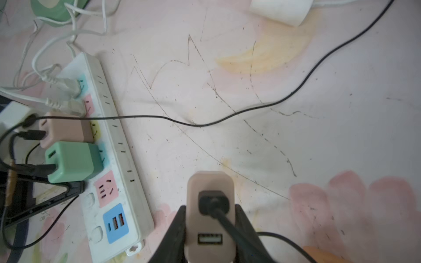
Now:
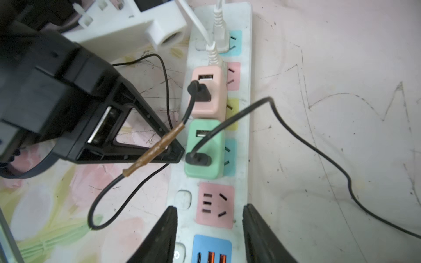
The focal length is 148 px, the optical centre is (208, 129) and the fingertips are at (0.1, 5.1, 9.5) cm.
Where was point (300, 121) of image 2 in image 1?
[149, 100]
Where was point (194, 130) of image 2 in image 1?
[47, 155]
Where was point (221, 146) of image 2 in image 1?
[61, 153]
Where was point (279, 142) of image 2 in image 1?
[143, 122]
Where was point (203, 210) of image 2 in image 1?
[101, 197]
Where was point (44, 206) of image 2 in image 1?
out of view
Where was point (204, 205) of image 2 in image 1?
[101, 194]
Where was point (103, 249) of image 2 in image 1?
out of view
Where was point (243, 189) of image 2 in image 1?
[116, 167]
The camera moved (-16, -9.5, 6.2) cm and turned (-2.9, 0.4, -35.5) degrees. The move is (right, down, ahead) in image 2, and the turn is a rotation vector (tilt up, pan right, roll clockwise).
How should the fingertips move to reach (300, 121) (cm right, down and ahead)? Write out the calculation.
Match in image 1: (149, 100)
Lens distortion: small
With the camera's turn undone = (149, 100) rotated by (2.9, -0.4, 35.5) degrees = (178, 63)
Shift in x = 178 - 300 = -122 px
Pixels from centre = 178 - 208 = -30 px
Depth = (focal length · move right - pixels from centre · move ahead) / shift = (148 · (-16) - (-30) · 6.2) / (-122) = (-2368 - (-186)) / (-122) = -2182 / (-122) = 17.9 cm
Right of the camera = (x - centre x) · depth / focal length = (300 - 208) · 17.9 / 148 = 11.1 cm
Down from the camera = (y - centre y) · depth / focal length = (121 - 129) · 17.9 / 148 = -1.0 cm
Offset = (right, down, depth) - fingertips = (11.1, -1.0, 17.9) - (0.1, 5.1, 9.5) = (11.0, -6.1, 8.4) cm
Between the fingers? no
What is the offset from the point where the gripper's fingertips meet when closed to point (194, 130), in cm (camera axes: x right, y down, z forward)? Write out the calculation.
Match in image 1: (47, 155)
Lens distortion: small
With the camera's turn undone = (47, 155) rotated by (2.9, -0.4, 35.5) degrees = (61, 48)
Shift in x = 61 - 194 = -133 px
Pixels from centre = 61 - 208 = -147 px
Depth = (focal length · move right - pixels from centre · move ahead) / shift = (148 · (-16) - (-147) · 6.2) / (-133) = (-2368 - (-911.4)) / (-133) = -1456.6 / (-133) = 11.0 cm
Right of the camera = (x - centre x) · depth / focal length = (194 - 208) · 11.0 / 148 = -1.0 cm
Down from the camera = (y - centre y) · depth / focal length = (130 - 129) · 11.0 / 148 = 0.1 cm
Offset = (right, down, depth) - fingertips = (-1.0, 0.1, 11.0) - (0.1, 5.1, 9.5) = (-1.1, -5.0, 1.5) cm
Between the fingers? no
